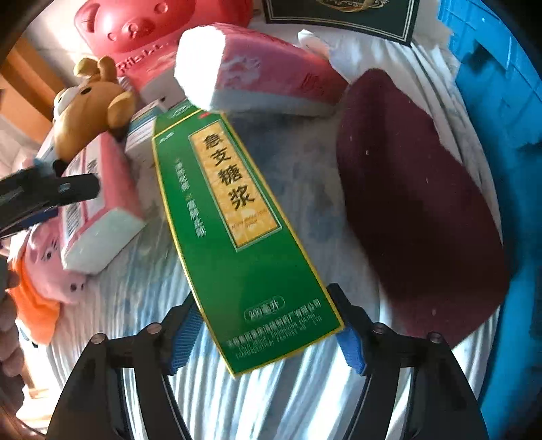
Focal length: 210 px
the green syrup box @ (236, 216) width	56 millimeters
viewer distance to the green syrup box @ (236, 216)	100 millimeters
